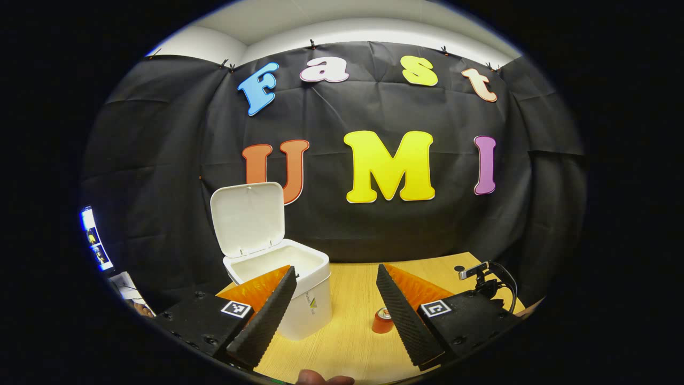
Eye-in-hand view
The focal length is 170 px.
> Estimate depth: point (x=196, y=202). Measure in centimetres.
about 61.4 centimeters
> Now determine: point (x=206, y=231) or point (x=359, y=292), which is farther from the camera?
point (x=206, y=231)
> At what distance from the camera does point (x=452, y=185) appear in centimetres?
about 58.4 centimeters
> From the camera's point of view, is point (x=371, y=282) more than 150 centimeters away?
no
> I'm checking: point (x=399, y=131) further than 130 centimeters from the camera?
no
